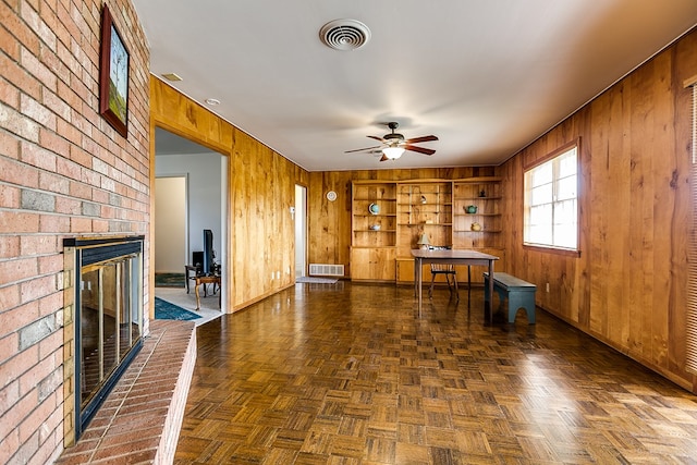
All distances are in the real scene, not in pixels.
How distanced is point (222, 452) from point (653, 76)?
3.77 m

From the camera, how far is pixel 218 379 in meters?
2.47

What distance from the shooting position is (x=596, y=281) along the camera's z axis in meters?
3.41

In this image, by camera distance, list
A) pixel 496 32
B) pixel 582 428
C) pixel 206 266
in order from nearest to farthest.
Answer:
pixel 582 428 < pixel 496 32 < pixel 206 266

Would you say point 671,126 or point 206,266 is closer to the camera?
point 671,126

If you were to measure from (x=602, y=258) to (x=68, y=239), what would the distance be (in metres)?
3.99

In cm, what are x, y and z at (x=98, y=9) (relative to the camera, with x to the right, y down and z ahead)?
(-113, -101, 158)

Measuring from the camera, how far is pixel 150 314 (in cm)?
293

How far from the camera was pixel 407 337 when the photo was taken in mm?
3477

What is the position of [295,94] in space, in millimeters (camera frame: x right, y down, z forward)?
(-498, -1304, 3295)

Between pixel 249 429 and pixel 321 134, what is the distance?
3.71 m

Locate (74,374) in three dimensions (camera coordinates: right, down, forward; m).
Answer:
(-1.01, 0.52, 1.29)

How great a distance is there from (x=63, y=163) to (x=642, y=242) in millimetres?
3684

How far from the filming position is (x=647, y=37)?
2350 mm

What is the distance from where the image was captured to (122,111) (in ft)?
6.24

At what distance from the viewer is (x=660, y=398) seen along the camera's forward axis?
2229 mm

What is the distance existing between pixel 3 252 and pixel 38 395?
475mm

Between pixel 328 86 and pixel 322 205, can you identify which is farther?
pixel 322 205

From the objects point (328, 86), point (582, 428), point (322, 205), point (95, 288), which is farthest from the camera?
point (322, 205)

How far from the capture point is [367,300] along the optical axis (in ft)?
17.5

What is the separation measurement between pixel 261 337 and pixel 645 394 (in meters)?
3.02

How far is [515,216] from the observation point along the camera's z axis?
594cm

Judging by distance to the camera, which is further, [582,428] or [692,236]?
[692,236]
